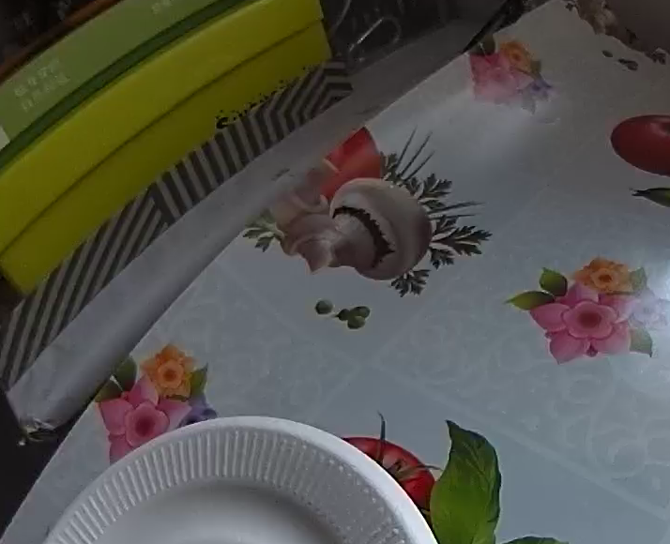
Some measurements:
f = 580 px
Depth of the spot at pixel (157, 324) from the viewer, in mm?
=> About 245 millimeters.
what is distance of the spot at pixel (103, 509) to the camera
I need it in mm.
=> About 207 millimeters.
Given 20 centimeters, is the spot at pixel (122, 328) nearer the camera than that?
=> No.
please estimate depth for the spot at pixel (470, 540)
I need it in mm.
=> About 152 millimeters.
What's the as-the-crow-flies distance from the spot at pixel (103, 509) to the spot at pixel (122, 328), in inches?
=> About 5 inches.
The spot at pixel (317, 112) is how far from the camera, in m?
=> About 0.44 meters.
